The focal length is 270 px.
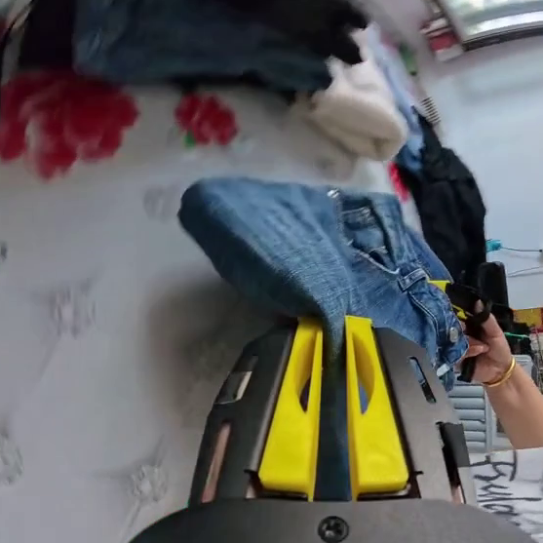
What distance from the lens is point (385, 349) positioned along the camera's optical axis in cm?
9.1

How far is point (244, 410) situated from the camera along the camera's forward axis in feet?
0.247

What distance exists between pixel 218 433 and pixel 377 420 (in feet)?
0.152

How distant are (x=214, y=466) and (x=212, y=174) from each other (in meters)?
0.281

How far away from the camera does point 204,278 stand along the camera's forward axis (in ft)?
0.874

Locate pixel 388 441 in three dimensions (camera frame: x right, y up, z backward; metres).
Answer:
(0.030, -0.045, -0.059)

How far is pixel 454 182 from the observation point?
824 mm

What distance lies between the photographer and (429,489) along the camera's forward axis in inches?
1.71

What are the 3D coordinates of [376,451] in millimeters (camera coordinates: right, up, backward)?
(25, -46, -57)

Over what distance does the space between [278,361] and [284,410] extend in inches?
0.82

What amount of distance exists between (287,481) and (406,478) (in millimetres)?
30

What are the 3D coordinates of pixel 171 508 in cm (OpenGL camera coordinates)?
(-10.3, -19.5, -17.7)

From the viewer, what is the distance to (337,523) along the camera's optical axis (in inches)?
1.55

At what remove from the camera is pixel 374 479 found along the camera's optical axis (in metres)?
0.050

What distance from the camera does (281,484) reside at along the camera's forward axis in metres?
0.054

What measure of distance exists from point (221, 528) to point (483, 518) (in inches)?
2.23

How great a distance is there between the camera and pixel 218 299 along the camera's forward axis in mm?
272

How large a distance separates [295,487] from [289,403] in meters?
0.026
